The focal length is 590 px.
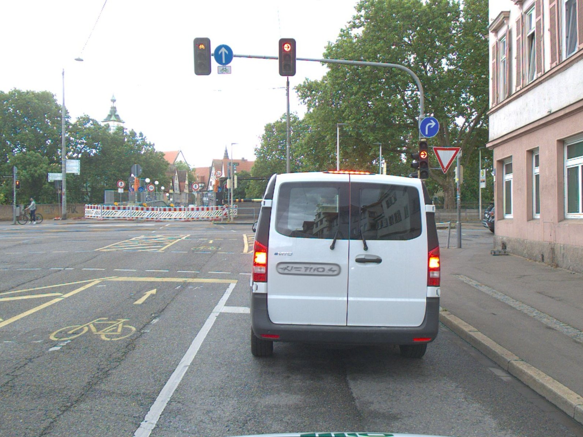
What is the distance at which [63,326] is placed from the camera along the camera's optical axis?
763cm

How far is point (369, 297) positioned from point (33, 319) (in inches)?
199

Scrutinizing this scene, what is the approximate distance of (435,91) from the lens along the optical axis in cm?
4372

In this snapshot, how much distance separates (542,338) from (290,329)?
328 cm

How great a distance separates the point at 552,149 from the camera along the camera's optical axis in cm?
1417

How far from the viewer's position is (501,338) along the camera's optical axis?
6763 mm

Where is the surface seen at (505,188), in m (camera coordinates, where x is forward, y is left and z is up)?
(18.75, -6.92, 0.93)

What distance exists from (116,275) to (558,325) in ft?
28.7

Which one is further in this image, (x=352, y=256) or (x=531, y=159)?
(x=531, y=159)

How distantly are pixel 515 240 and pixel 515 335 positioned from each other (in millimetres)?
10868

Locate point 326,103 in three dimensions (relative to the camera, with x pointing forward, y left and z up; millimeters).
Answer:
(47005, -2802, 8790)

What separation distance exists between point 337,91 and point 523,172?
28.1 metres

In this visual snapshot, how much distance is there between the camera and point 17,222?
43.3 metres

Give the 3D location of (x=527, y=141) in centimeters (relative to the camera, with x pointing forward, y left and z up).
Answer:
(1596, -651, 204)

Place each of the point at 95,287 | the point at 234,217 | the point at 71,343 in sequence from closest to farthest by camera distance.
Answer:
the point at 71,343, the point at 95,287, the point at 234,217

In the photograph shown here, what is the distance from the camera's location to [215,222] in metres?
39.0

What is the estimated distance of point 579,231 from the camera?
41.7 ft

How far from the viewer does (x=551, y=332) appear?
23.4 ft

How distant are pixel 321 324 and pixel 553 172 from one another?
1085cm

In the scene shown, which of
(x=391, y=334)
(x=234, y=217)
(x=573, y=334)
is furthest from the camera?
(x=234, y=217)

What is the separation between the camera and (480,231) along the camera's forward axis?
93.7ft

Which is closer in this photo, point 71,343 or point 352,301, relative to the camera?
point 352,301

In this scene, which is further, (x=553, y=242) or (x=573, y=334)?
(x=553, y=242)
